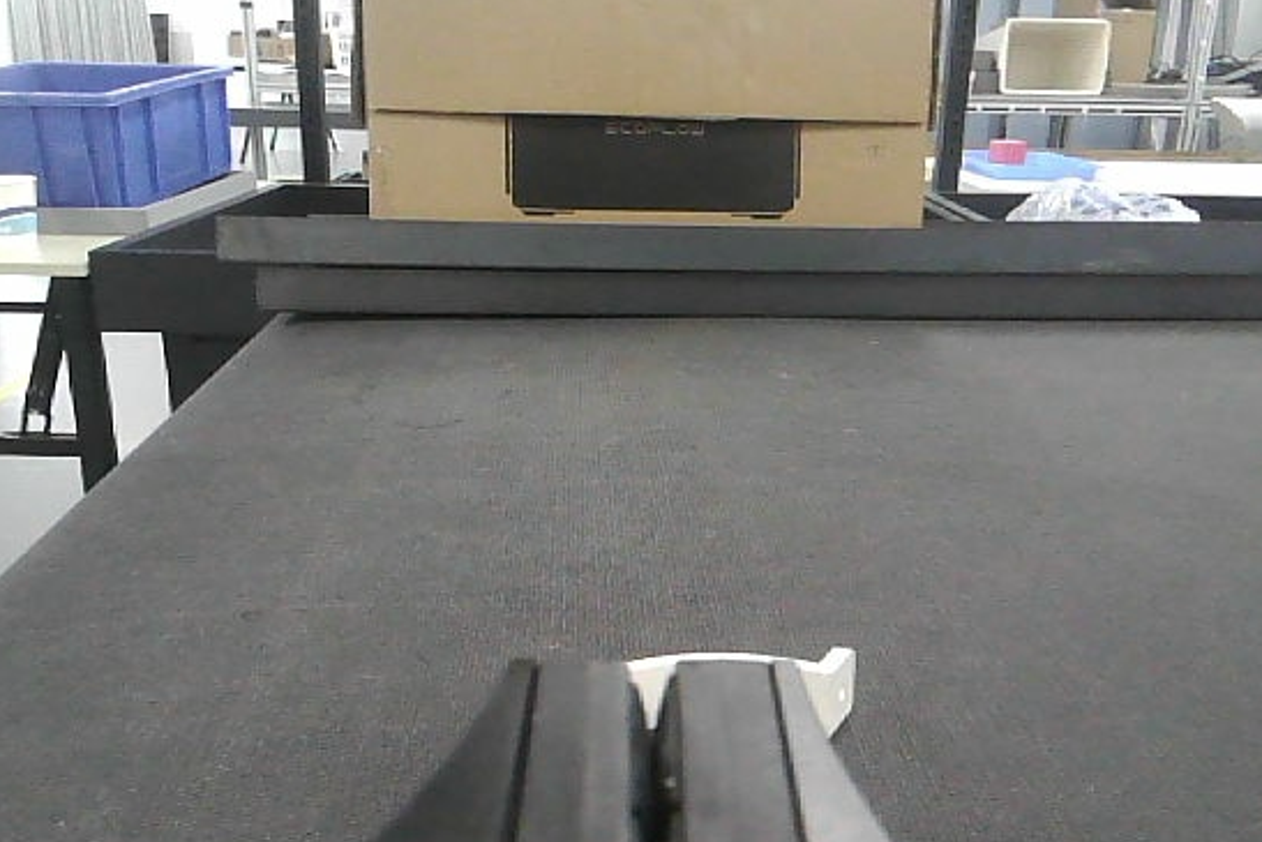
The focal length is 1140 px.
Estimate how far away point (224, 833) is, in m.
0.346
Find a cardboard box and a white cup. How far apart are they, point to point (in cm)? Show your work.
Cardboard box: pixel (647, 79), depth: about 90.2 cm
White cup: pixel (5, 201), depth: about 132.2 cm
Difference in the image plane: about 73.0 cm
Depth difference = 132.2 - 90.2 = 42.0 cm
Total distance = sqrt(difference in the image plane^2 + depth difference^2) = sqrt(73.0^2 + 42.0^2) = 84.2 cm
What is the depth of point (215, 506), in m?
0.579
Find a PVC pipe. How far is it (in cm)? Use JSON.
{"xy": [831, 686], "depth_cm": 39.7}
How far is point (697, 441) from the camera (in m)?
0.666
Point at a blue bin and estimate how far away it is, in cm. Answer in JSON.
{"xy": [70, 128], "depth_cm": 138.8}
